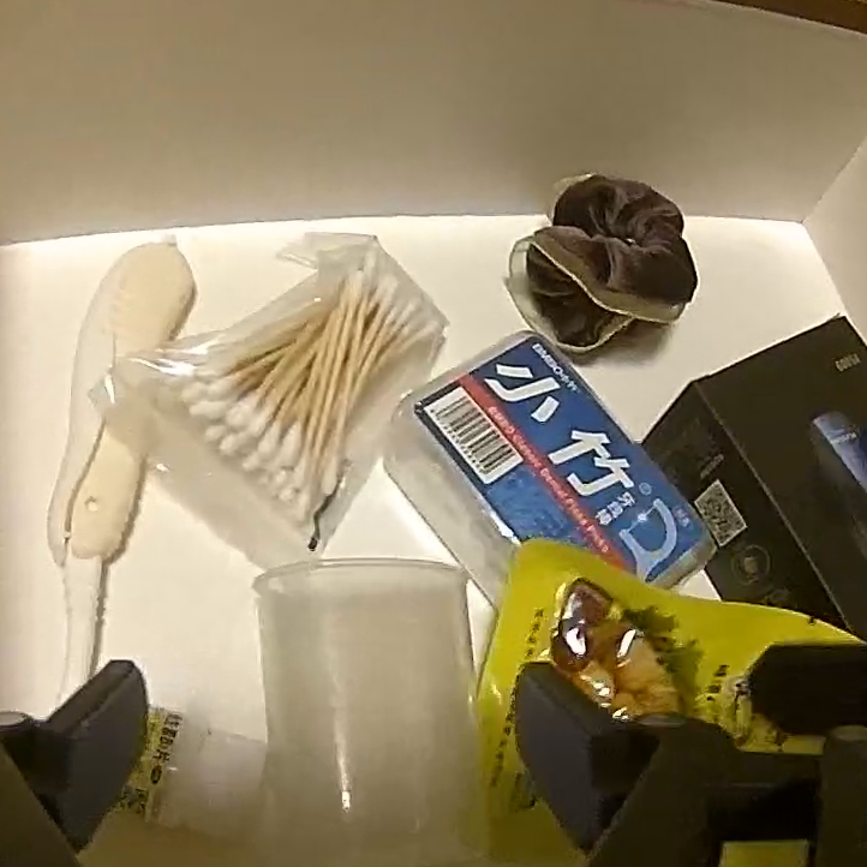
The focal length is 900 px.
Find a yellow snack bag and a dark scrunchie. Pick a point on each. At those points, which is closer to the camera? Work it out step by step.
Yellow snack bag: at (631, 656), depth ≈ 19.6 cm
Dark scrunchie: at (605, 258), depth ≈ 25.3 cm
Compare the depths: 19.6 < 25.3
Closer to the camera: yellow snack bag
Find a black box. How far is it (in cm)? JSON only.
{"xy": [800, 477], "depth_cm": 22.1}
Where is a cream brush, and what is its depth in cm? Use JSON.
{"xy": [114, 414], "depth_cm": 23.0}
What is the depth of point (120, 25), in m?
0.202
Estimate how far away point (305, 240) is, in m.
0.256
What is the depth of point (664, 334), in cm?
28.6
